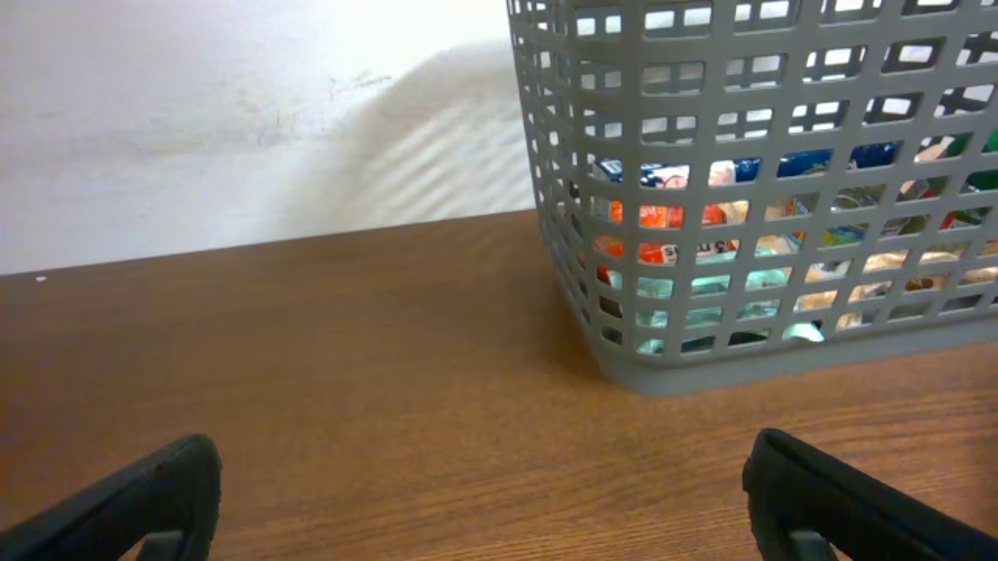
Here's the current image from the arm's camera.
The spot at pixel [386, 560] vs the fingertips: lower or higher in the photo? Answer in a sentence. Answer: In the photo, the spot at pixel [386, 560] appears lower than the fingertips.
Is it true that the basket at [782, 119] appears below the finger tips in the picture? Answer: No.
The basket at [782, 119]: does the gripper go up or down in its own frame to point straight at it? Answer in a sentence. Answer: Shift up.
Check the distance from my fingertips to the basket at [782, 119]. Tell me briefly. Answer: 21.9 cm.
